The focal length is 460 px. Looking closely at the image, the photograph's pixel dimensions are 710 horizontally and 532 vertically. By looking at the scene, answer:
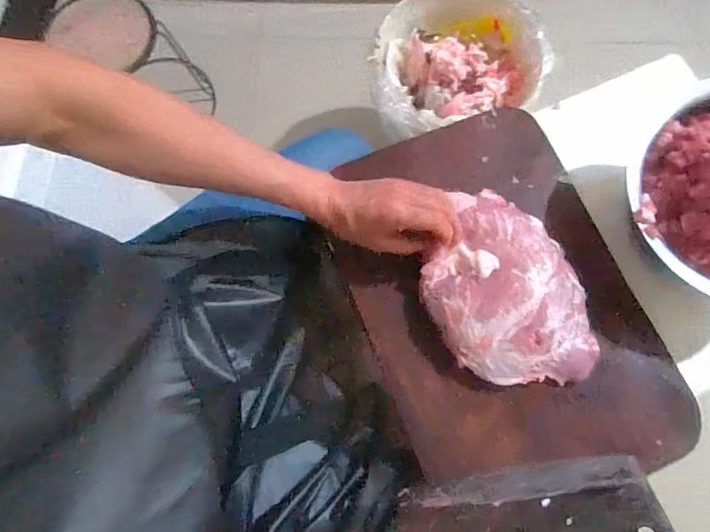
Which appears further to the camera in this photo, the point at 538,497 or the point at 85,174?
the point at 85,174

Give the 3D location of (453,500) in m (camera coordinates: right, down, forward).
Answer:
(0.086, 0.201, 0.388)

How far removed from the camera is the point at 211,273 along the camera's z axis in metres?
0.531

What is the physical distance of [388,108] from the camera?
77.3 cm

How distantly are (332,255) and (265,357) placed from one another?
14.6cm

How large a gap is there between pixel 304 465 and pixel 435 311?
0.216 m

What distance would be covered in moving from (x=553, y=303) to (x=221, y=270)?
372mm

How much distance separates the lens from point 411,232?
51.1 centimetres

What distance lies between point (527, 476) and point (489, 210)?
289 mm

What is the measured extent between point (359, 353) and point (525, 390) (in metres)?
0.202

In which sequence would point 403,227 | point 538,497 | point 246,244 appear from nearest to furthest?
1. point 538,497
2. point 403,227
3. point 246,244

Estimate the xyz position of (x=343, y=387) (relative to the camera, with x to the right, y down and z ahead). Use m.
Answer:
(-0.011, 0.143, 0.547)

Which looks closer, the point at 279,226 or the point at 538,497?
the point at 538,497

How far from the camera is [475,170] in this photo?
600 millimetres

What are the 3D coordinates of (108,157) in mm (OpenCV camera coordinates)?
(-211, -94, 437)

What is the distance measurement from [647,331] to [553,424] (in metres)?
0.165

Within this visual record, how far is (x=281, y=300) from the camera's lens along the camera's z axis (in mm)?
561

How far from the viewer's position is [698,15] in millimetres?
1196

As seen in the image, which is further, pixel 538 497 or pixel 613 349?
pixel 613 349

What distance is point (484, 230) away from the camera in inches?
20.68

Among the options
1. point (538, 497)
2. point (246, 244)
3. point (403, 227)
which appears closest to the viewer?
point (538, 497)

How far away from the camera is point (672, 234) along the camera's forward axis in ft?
1.524

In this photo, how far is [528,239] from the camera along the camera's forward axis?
50.6 centimetres
